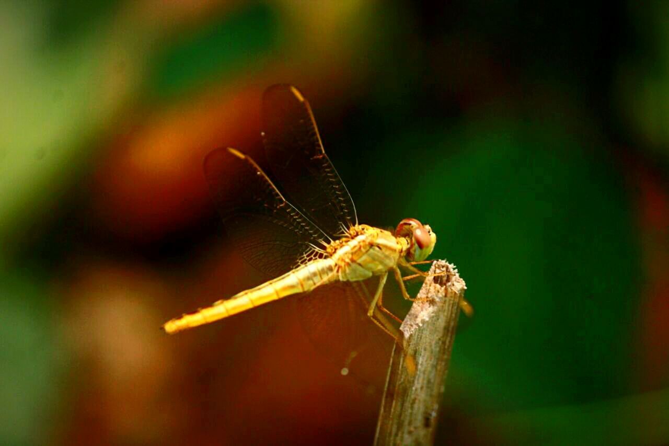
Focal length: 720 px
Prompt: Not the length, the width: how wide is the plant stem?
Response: The span of the plant stem from edge to edge is 0.8 centimeters.

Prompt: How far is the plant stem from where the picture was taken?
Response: The plant stem has a depth from the camera of 9.6 centimeters.

